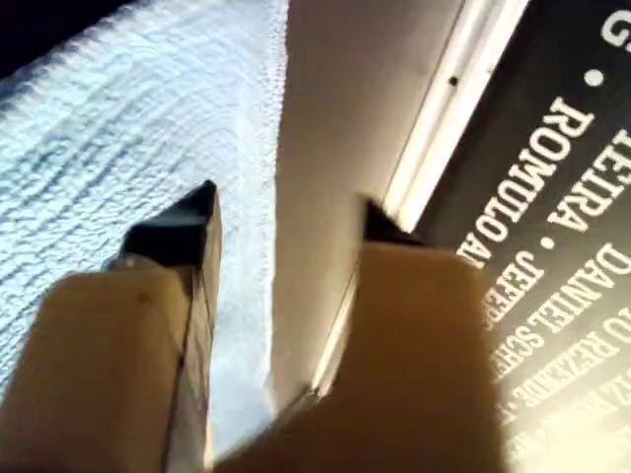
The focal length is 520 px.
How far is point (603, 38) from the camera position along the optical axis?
1.000ft

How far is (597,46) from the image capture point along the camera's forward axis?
0.31 metres
